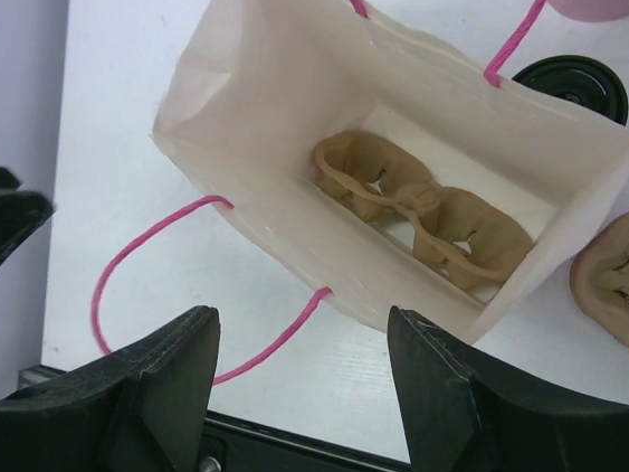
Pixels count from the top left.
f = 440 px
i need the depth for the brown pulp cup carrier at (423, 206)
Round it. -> 40 centimetres
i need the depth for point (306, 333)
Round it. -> 49 centimetres
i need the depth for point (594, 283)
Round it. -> 35 centimetres
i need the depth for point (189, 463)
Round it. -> 12 centimetres
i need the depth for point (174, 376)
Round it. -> 10 centimetres
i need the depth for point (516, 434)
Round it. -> 6 centimetres
